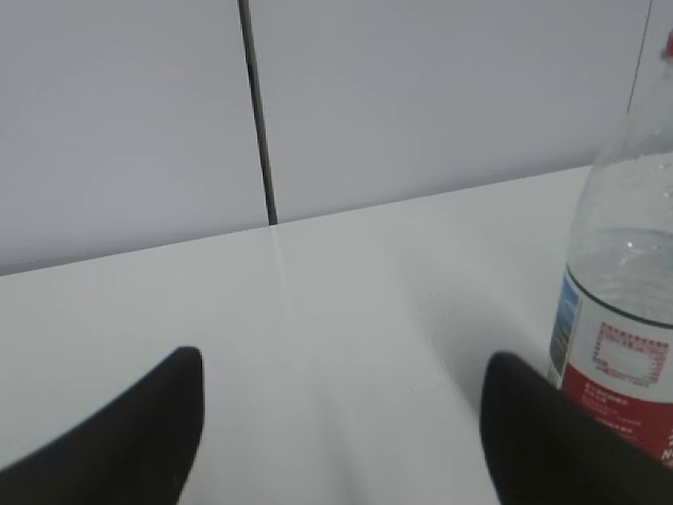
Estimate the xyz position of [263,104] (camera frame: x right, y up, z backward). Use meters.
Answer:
(-0.063, 0.127, -0.446)

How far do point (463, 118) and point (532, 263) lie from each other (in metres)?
0.173

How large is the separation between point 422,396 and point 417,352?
0.036 meters

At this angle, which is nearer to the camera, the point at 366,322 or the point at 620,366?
the point at 620,366

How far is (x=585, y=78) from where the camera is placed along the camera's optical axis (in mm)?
537

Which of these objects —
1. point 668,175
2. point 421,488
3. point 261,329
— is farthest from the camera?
point 261,329

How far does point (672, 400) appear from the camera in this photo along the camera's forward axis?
0.609 ft

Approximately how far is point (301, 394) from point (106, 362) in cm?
13.1

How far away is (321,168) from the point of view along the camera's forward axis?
49.3 centimetres

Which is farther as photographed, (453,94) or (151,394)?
(453,94)

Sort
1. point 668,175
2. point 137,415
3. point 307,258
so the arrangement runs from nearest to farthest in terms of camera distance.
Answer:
1. point 137,415
2. point 668,175
3. point 307,258

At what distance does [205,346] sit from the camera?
1.146 feet

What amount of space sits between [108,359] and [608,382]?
0.287 metres

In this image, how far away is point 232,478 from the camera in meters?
0.265

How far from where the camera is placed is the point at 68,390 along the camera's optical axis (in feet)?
1.050

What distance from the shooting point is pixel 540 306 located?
0.372m

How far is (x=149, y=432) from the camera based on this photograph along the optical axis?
0.090 meters

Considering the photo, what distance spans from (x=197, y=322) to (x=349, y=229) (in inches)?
6.61

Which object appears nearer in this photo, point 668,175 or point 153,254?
point 668,175

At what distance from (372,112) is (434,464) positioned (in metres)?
0.318

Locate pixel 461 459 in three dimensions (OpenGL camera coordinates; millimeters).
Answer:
(63, -104, -269)

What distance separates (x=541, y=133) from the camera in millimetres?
555

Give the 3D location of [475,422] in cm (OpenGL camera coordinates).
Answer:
(7.5, -9.2, -28.8)
